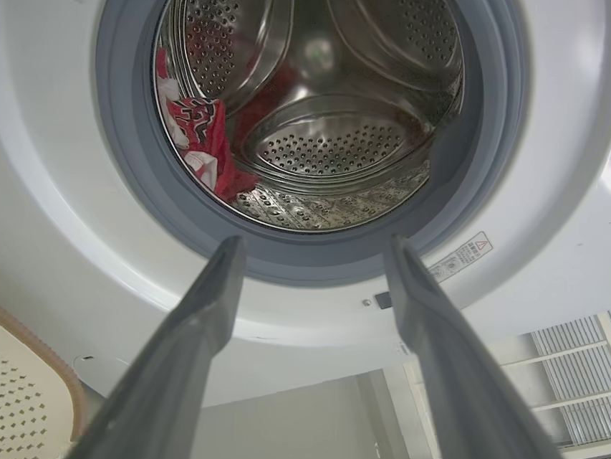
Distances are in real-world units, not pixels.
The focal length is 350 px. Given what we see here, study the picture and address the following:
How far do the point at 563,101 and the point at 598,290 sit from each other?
0.21m

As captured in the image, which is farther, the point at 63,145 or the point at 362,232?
the point at 362,232

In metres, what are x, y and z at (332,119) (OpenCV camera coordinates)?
(0.053, -0.216, 0.694)

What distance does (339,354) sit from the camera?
0.43 metres

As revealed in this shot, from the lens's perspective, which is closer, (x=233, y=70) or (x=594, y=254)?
(x=594, y=254)

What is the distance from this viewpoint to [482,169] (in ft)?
0.98

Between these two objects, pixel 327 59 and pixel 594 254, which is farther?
pixel 327 59

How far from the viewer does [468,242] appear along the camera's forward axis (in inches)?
13.58

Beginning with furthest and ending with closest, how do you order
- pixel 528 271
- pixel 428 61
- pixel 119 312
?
pixel 428 61, pixel 119 312, pixel 528 271

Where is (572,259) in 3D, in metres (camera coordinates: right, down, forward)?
(0.255, 0.029, 0.324)

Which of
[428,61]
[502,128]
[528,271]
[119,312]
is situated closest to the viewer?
[502,128]

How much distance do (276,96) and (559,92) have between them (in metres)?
0.50

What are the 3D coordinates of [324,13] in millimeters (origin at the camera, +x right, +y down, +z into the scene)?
(31, -360, 582)

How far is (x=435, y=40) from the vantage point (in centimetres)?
58.5

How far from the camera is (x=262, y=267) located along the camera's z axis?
1.259 feet

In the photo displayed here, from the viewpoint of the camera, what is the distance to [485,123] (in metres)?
0.28

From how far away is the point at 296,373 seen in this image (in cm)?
45.7

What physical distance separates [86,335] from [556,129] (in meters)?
0.55

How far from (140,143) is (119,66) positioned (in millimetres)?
66

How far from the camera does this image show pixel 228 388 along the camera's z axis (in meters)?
0.49

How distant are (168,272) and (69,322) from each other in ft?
0.50

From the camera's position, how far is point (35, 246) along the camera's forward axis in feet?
1.21

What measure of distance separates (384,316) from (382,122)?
43.0 cm
